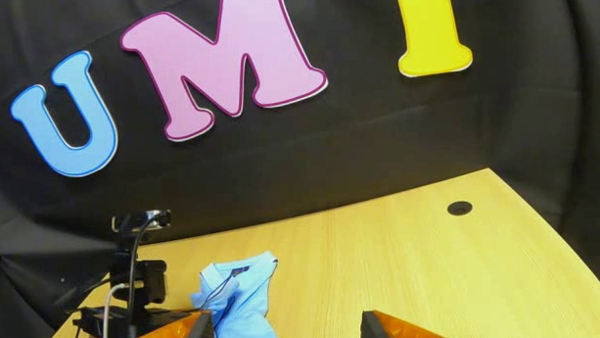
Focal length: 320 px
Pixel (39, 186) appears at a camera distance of 679 mm.
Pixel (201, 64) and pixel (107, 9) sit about 278 mm from each other.
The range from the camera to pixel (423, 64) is 560 mm.
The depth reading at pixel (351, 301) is 434 mm.
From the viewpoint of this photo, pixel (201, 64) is 572 mm away.
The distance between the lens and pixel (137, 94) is 596 mm.
